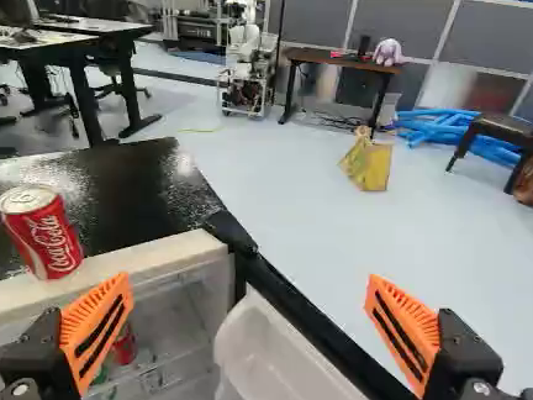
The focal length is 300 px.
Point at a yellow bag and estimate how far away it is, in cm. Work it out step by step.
Location: (367, 162)
Endpoints: (358, 185), (379, 143)
Size in pixels = sqrt((379 - 358)^2 + (185 - 143)^2) = 47 px
Physical size ≈ 31.8 cm
Distance from the camera = focal length * physical size / size in pixels = 300 * 31.8 / 47 = 203.0 cm
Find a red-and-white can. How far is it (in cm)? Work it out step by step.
Location: (37, 226)
Endpoints: (22, 185), (60, 277)
Size in pixels = sqrt((60 - 22)^2 + (277 - 185)^2) = 100 px
Physical size ≈ 11.3 cm
Distance from the camera = focal length * physical size / size in pixels = 300 * 11.3 / 100 = 33.9 cm
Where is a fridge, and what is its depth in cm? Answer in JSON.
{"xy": [230, 368], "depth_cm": 43.3}
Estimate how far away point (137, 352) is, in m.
0.69
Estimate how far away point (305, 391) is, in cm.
37.9
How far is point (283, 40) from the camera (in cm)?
312.9
